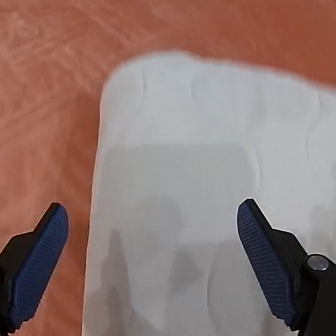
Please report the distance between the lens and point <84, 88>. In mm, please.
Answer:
324 mm
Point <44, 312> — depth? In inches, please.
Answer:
8.4 in
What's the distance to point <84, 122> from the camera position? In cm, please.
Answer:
30.5 cm
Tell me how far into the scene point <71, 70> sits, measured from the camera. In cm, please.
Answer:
33.2 cm
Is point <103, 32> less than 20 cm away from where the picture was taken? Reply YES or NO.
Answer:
NO
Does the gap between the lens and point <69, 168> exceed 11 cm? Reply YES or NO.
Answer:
YES
